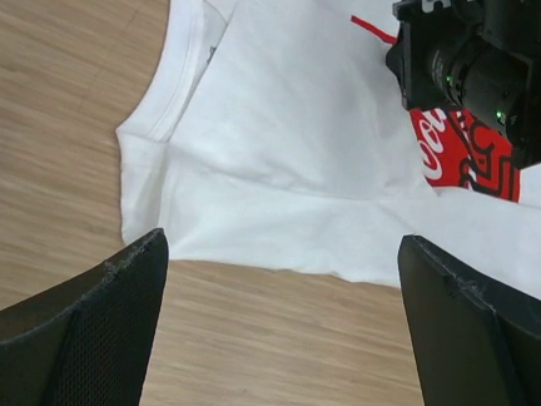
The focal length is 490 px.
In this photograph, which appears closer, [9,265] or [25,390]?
[25,390]

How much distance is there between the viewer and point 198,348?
0.375 metres

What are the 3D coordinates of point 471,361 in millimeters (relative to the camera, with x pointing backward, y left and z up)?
(-92, -38, -30)

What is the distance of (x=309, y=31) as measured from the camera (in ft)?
1.510

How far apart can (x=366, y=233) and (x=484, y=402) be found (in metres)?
0.364

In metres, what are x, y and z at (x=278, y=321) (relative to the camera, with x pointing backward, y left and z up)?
(-0.403, -0.007, -0.096)

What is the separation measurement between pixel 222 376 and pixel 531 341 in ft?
1.105

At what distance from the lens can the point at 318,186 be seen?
43.7 centimetres

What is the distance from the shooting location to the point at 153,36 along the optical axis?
39.7 cm

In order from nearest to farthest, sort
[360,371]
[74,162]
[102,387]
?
[102,387] → [74,162] → [360,371]

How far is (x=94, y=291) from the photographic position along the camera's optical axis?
3.89 inches

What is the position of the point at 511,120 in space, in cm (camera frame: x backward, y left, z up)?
(-28.2, -14.3, 4.9)

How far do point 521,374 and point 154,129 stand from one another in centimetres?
34.8

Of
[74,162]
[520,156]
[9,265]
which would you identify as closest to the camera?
[520,156]

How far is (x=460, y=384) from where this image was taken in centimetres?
9.9

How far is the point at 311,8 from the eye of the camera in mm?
465

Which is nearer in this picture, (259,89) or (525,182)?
(259,89)

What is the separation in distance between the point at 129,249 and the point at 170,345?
0.845 ft

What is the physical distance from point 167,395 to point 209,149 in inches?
7.36

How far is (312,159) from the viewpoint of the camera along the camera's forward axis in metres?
0.438

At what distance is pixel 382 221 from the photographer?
45.6 centimetres

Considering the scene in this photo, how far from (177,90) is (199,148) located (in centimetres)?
5.0
